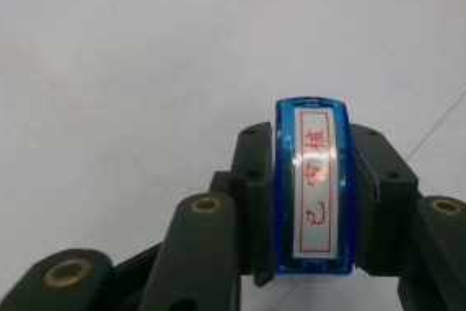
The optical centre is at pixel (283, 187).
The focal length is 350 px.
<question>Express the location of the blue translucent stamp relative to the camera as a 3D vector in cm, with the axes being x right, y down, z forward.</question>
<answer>0.9, -0.8, 10.0</answer>
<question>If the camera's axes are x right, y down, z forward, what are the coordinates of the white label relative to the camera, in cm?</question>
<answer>0.9, -0.2, 10.0</answer>
